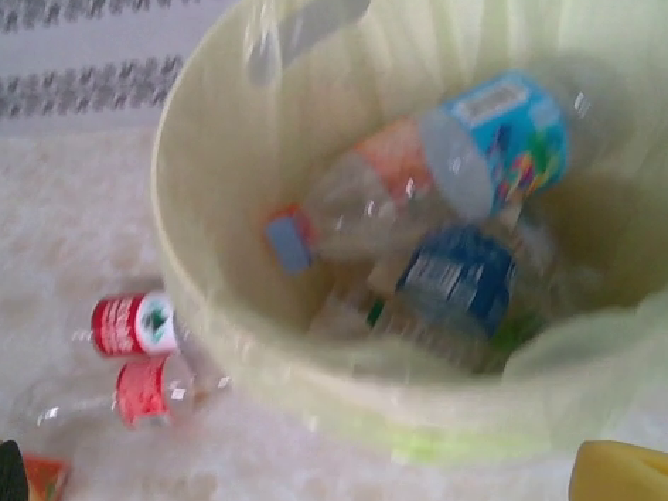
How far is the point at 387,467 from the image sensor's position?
0.448m

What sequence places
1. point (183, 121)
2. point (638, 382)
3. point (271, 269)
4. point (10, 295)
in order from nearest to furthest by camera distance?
point (638, 382), point (183, 121), point (271, 269), point (10, 295)

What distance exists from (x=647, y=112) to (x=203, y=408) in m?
0.417

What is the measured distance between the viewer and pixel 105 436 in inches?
20.55

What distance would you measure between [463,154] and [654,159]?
0.354ft

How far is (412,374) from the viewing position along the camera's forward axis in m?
0.177

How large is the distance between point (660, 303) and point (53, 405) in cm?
55.8

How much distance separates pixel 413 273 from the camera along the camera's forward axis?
0.334 metres

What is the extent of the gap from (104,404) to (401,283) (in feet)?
1.176

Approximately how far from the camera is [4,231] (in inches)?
27.72

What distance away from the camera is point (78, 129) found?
0.759 m

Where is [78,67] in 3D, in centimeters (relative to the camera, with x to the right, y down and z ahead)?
(-30.7, -22.0, 64.9)

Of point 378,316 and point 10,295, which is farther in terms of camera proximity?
point 10,295

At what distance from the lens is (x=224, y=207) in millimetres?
300

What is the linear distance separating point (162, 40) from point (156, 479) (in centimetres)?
44.9

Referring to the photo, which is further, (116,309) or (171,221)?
(116,309)

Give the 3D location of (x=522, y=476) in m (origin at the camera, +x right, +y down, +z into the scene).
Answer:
(0.141, 0.169, 0.422)

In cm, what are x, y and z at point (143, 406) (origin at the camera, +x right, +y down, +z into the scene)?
(-16.4, 13.4, 46.5)

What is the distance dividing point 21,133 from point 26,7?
0.852ft

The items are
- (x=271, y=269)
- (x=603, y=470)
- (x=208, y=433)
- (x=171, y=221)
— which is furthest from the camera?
(x=208, y=433)

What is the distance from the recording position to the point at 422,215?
0.345 meters

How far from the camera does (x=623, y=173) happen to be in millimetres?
360

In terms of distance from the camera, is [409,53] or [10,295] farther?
[10,295]
